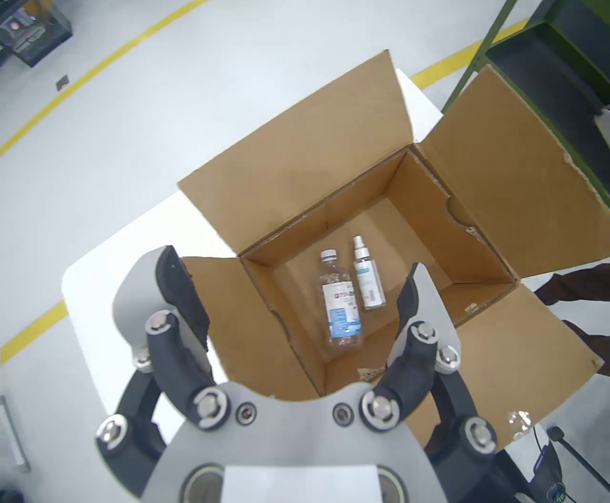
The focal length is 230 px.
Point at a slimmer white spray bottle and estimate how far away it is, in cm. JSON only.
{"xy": [367, 275], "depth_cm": 42.0}
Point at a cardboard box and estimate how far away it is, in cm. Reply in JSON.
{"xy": [490, 203], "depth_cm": 26.5}
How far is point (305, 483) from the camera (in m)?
0.046
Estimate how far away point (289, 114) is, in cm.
26.6
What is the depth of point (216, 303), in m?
0.230
